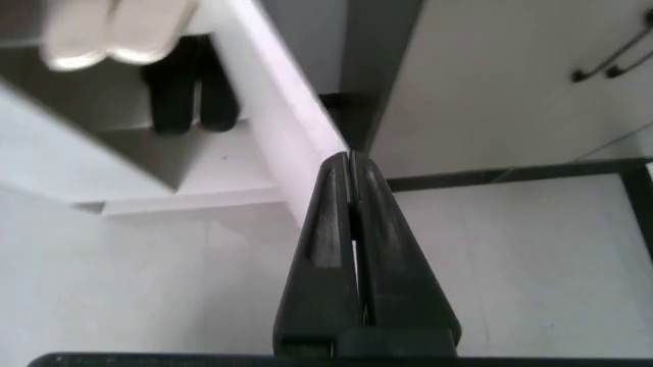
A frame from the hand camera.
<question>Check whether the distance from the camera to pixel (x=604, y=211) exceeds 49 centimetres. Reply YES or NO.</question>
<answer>YES</answer>
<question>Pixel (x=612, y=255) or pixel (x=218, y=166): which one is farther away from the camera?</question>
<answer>pixel (x=612, y=255)</answer>
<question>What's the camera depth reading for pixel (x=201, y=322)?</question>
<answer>91.8 centimetres</answer>
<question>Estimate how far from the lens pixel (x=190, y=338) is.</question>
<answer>91.1 centimetres</answer>
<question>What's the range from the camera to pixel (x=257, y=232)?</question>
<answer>94.4 centimetres</answer>
